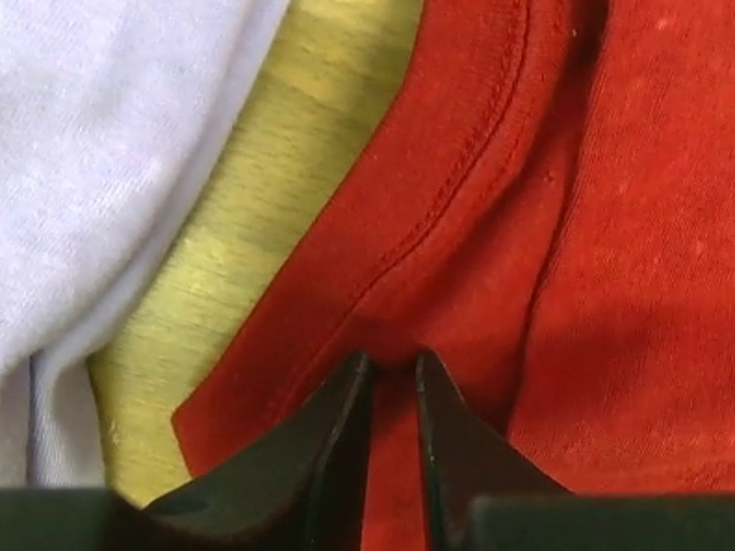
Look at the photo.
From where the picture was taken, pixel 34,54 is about eleven centimetres away.
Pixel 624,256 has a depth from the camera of fourteen centimetres.
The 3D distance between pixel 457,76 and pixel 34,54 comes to seven centimetres.
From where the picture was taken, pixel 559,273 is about fourteen centimetres away.
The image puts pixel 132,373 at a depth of fifteen centimetres.
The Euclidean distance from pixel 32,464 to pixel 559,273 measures ten centimetres.
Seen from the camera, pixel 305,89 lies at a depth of fourteen centimetres.
